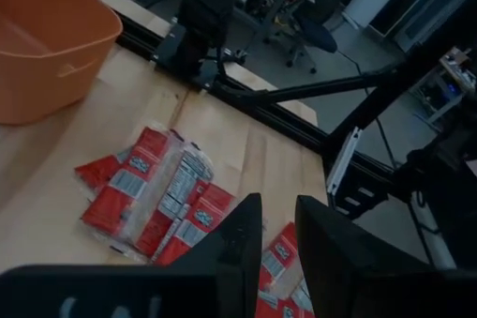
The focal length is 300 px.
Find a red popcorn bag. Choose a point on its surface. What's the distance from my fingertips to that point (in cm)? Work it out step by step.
Where the fingertips would meet: at (282, 209), depth ~ 11.0 cm
Red popcorn bag: at (280, 255), depth ~ 43.5 cm
Forward = object depth - fingertip depth = 43.5 - 11.0 = 32.5 cm
Right of the fingertips ~ 2.8 cm
Down from the fingertips ~ 12.3 cm
Straight-line distance = sqrt(forward**2 + right**2 + down**2) = sqrt(32.5**2 + 2.8**2 + 12.3**2) = 34.9 cm
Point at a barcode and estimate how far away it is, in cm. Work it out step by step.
Location: (126, 182)
Edge pixels: (114, 175), (142, 190)
Apparent size = sqrt((142 - 114)**2 + (190 - 175)**2) = 32 px
Actual size ~ 3.7 cm
Distance = focal length * actual size / apparent size = 300 * 3.7 / 32 = 34.7 cm
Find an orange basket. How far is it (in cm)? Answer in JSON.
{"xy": [37, 32], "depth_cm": 44.2}
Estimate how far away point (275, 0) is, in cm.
306.5
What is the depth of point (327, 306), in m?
0.075
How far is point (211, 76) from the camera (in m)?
0.611
